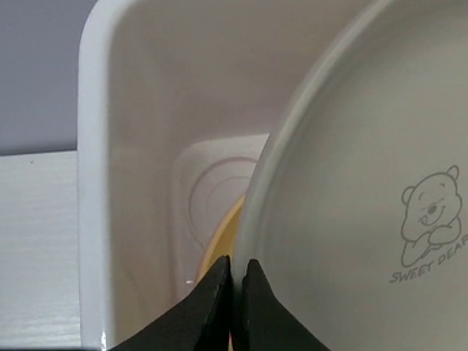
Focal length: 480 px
If a pan meant to centre the plastic bin at 105,132 went the wrong way, which edge of the view would the plastic bin at 105,132 drift toward, right or left?
left
Suppose the cream plate at 443,193 and a cup placed at the exact middle of the image trade positions. Which way does the cream plate at 443,193 travel, left or right?
left
